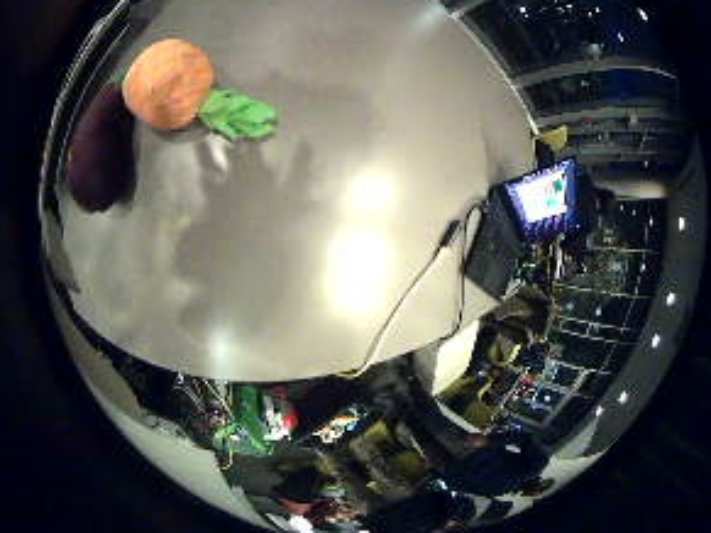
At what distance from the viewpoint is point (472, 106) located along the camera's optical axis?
0.284 meters

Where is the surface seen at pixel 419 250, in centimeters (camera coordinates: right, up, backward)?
(10.9, 2.4, -30.7)

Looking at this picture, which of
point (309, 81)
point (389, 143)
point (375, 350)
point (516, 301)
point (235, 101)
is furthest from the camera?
point (516, 301)

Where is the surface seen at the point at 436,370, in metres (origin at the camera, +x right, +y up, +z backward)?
(0.538, -0.770, -1.198)

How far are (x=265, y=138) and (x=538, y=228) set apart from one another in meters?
0.775

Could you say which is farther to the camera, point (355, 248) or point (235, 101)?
point (355, 248)

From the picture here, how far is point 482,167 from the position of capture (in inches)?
13.62

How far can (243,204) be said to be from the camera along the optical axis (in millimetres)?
175

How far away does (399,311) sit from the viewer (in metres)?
0.317

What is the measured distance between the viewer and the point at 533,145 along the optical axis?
41.50 inches

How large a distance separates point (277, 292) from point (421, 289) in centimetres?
24.4

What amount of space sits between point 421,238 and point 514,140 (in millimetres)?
634

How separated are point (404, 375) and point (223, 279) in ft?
5.273

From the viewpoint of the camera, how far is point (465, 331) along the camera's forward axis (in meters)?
1.243

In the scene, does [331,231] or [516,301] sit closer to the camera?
[331,231]

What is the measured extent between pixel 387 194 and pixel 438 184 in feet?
0.397

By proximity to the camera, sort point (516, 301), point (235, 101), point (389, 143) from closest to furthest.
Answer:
point (235, 101) < point (389, 143) < point (516, 301)

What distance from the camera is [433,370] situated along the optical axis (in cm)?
122.6

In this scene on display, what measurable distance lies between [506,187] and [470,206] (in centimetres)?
14.2

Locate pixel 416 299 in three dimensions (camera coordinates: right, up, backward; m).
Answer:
(0.111, -0.065, -0.337)

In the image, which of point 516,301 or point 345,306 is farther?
point 516,301

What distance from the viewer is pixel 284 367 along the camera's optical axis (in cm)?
25.7

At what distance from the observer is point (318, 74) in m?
0.150
